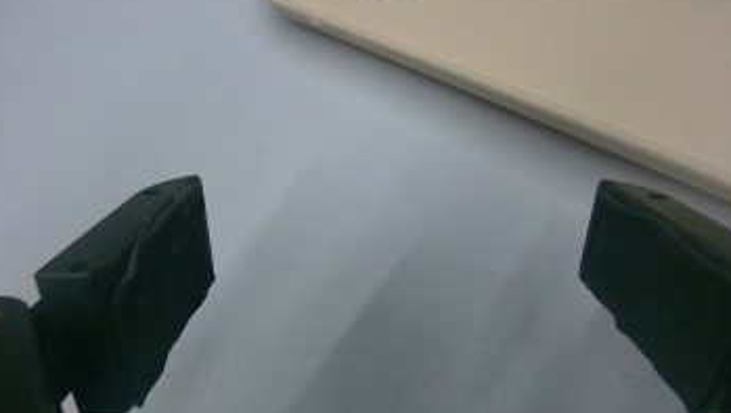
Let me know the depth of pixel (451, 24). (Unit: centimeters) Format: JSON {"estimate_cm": 15.6}
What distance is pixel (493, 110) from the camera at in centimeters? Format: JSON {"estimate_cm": 14.1}
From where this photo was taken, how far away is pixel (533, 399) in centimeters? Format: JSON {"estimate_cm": 10.5}
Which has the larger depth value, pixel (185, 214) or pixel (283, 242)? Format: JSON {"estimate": "pixel (283, 242)"}
